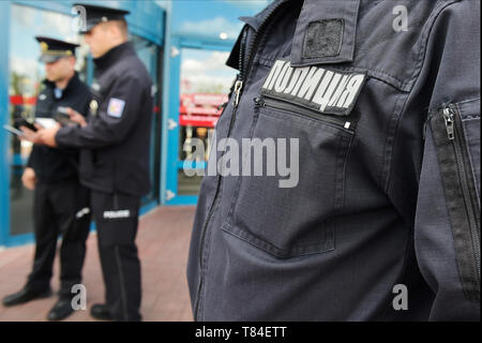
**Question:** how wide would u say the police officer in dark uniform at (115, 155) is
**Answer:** about 0.60 meters

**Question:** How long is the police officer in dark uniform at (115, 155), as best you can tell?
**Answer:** about 1.82 meters

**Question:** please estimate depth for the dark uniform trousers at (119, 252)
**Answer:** about 3.92 meters

